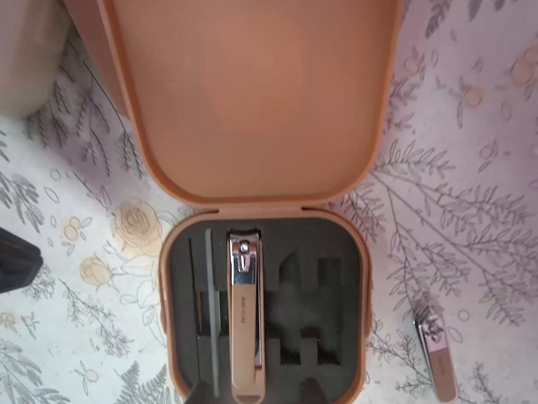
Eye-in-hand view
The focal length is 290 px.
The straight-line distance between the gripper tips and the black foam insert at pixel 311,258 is 7.4 centimetres.
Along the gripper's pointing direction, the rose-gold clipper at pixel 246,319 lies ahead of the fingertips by 5.8 centimetres.
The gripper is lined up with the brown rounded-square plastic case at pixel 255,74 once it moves 0.1 centimetres left and 9.1 centimetres up.
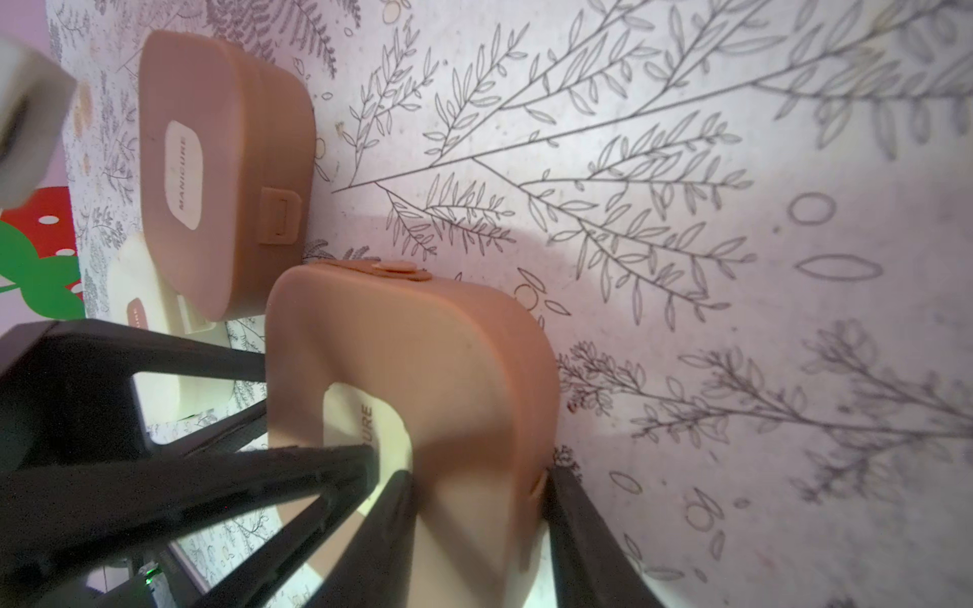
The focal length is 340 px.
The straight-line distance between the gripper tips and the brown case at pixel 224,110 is 15.1 centimetres.
